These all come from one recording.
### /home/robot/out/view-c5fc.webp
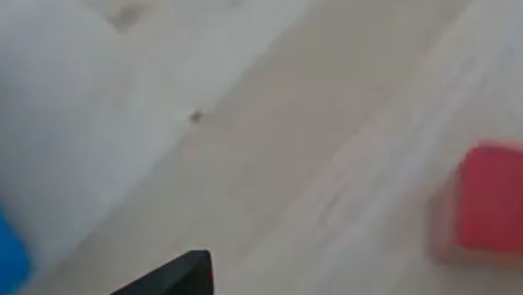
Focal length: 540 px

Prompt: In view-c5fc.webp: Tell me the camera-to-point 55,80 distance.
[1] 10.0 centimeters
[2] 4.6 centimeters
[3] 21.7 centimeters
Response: 3

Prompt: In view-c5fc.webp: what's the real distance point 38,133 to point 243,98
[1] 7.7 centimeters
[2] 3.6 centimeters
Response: 1

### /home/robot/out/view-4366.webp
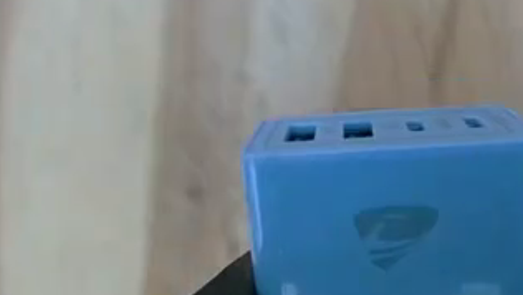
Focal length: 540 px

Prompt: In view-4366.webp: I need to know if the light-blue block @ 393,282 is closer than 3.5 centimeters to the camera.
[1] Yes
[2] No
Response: 2

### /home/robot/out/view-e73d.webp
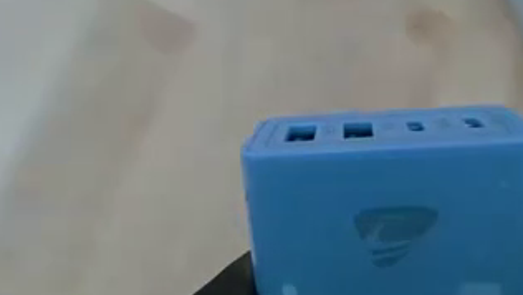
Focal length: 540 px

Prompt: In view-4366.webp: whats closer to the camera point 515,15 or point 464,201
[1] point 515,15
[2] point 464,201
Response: 2

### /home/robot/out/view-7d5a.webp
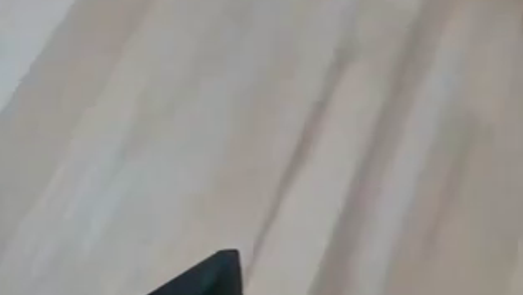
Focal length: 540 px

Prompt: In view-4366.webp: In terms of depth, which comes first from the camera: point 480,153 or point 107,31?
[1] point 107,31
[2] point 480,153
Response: 2

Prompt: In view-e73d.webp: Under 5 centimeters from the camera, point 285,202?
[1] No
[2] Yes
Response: 1

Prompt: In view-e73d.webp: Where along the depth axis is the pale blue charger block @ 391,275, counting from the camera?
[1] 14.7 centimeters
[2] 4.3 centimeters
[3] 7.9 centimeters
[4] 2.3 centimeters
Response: 3

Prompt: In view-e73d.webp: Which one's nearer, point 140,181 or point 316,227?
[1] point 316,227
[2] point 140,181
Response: 1

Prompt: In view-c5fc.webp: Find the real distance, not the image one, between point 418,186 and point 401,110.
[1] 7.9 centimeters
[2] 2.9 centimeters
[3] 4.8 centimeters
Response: 2

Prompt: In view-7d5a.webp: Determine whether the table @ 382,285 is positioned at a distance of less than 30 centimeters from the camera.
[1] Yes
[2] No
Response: 2

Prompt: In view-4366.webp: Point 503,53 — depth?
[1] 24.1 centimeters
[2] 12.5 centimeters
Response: 2

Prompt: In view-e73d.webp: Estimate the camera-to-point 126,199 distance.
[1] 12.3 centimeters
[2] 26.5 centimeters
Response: 2

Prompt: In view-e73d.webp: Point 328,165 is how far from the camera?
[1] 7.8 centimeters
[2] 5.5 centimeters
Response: 1

